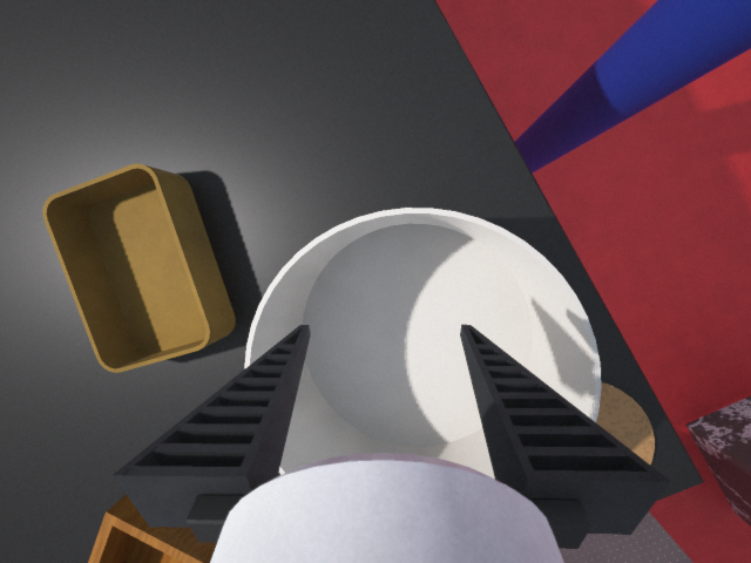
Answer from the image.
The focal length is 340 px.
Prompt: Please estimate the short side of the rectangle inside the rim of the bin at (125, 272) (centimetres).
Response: 9.2 centimetres

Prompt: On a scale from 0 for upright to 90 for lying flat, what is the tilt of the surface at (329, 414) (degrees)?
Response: 2°

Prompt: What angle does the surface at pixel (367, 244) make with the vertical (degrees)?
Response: 90°

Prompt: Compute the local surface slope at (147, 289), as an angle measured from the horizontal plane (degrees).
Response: 0°

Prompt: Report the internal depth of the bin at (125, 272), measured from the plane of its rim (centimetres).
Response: 3.3 centimetres

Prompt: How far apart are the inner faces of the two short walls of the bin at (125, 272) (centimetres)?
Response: 13.5 centimetres

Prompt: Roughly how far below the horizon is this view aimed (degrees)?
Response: 81°

